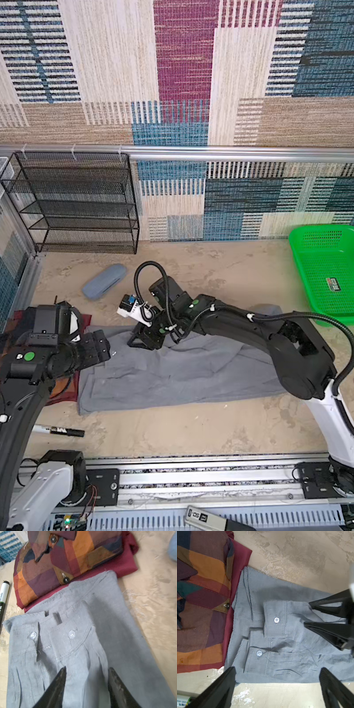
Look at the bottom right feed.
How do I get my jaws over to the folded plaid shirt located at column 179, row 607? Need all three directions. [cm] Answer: Roughly 16 cm left, 3 cm up and 9 cm forward.
